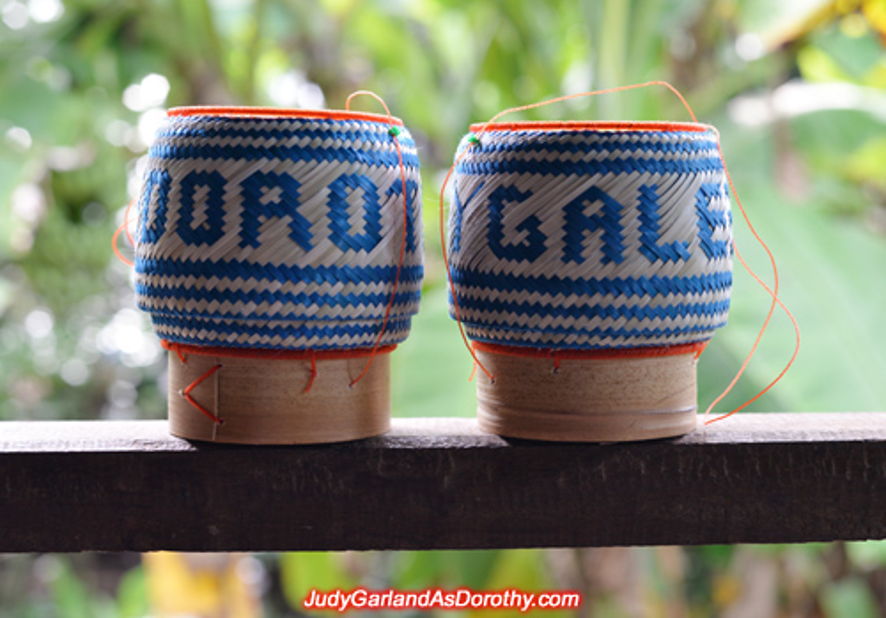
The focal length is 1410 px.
[INFO] longest side of the bamboo base ring located at (x=279, y=399): 7 centimeters
[INFO] the woven basket located at (x=279, y=268) width: 9 centimeters
[INFO] length of the basket rim located at (x=592, y=126): 8 centimeters
[INFO] depth of the woven basket located at (x=279, y=268): 46 centimeters
